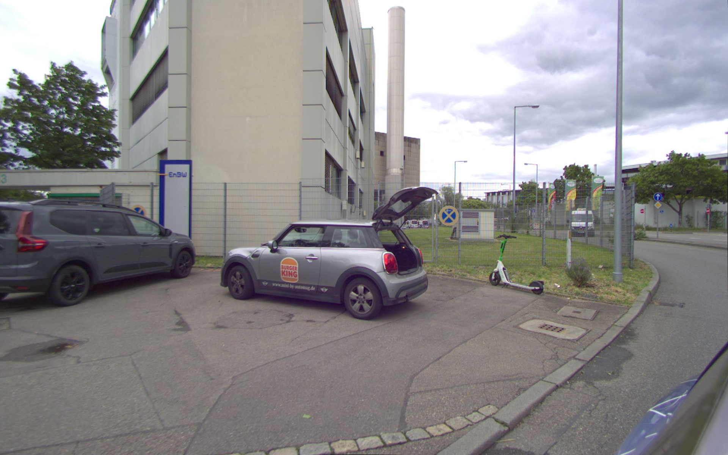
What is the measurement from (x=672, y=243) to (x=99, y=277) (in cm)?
2715

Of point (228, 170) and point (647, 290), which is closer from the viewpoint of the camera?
point (647, 290)

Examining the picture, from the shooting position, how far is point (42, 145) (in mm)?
27464

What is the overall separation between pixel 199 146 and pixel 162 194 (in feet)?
10.3

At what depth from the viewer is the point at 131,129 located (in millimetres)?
21076

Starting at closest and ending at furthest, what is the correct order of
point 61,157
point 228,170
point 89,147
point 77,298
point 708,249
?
1. point 77,298
2. point 228,170
3. point 708,249
4. point 61,157
5. point 89,147

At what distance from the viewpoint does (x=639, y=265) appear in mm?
11311

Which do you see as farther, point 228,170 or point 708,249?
point 708,249

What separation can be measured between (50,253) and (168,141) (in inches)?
360

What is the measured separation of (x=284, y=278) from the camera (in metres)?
6.16

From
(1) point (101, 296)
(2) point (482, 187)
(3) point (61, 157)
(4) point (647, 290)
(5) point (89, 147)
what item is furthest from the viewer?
(5) point (89, 147)

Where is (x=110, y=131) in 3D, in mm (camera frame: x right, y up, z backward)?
(-20470, 7289, -31032)

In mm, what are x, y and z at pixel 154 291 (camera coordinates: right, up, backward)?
(-3866, -1246, -7126)

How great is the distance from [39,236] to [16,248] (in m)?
0.31

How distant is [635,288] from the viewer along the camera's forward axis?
25.6 ft

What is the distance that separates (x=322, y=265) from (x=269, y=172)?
885cm

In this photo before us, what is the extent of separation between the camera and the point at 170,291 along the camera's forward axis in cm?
719

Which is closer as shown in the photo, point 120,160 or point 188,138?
point 188,138

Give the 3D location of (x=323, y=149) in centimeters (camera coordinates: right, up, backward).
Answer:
(-144, 284, -1519)

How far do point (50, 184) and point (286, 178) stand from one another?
1158 cm

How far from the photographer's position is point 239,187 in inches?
550

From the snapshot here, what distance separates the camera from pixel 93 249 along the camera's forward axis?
641cm

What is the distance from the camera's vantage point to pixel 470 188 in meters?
11.6
